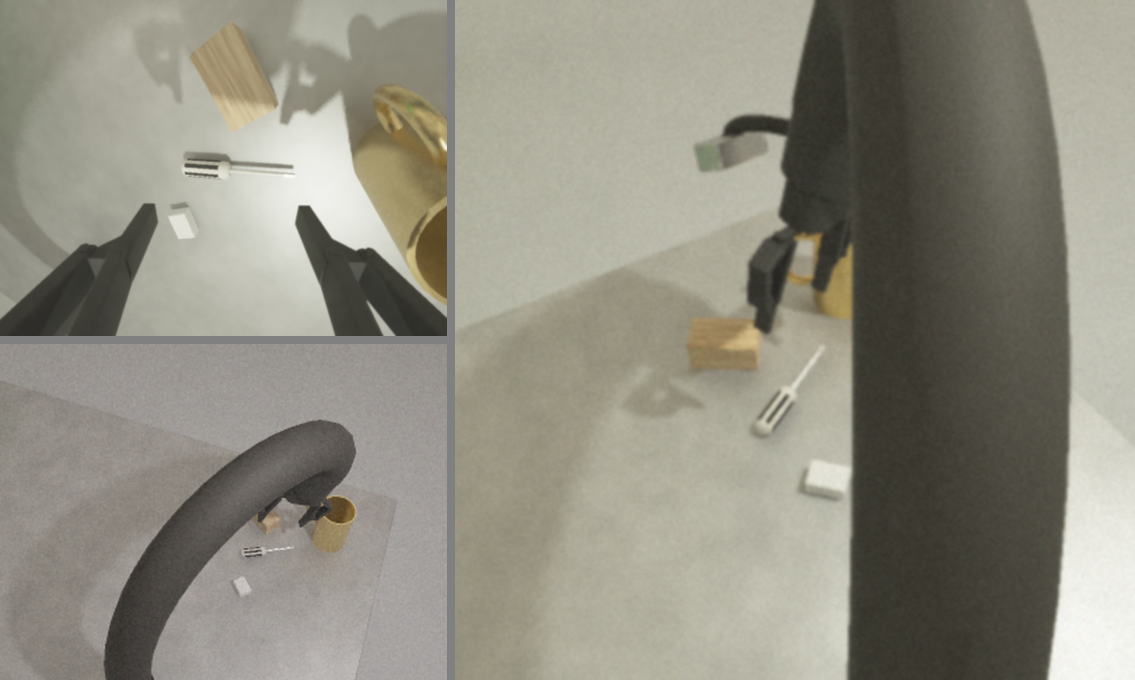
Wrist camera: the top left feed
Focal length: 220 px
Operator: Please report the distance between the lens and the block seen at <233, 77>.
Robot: ~16.3 cm
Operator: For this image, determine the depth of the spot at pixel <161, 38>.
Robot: ~20.2 cm
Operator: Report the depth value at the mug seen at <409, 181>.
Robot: ~10.4 cm
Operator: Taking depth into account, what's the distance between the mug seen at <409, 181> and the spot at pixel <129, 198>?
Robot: ~29.6 cm
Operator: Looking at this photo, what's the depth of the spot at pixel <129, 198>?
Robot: ~29.8 cm
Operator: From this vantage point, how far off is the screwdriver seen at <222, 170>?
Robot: ~21.4 cm
